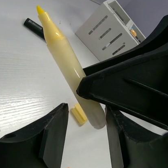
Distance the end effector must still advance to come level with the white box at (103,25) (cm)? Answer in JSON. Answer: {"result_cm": 33.9}
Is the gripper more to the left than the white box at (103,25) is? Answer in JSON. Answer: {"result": true}
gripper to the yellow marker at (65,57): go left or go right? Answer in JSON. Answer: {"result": "left"}
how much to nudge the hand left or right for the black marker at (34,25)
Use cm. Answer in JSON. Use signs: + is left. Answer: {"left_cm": 12.7}
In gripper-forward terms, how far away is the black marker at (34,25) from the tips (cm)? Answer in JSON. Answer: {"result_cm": 26.3}
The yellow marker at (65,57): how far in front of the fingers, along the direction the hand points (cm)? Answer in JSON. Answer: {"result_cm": 1.1}
